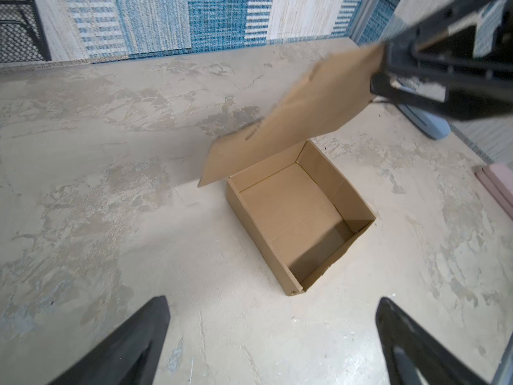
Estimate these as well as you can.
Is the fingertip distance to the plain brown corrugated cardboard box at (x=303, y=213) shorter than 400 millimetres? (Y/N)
Y
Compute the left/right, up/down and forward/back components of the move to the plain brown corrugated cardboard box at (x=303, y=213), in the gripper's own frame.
right 55 millimetres / down 101 millimetres / forward 224 millimetres
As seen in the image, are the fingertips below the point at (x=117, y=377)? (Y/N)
N
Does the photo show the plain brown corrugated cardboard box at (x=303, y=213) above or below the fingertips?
above
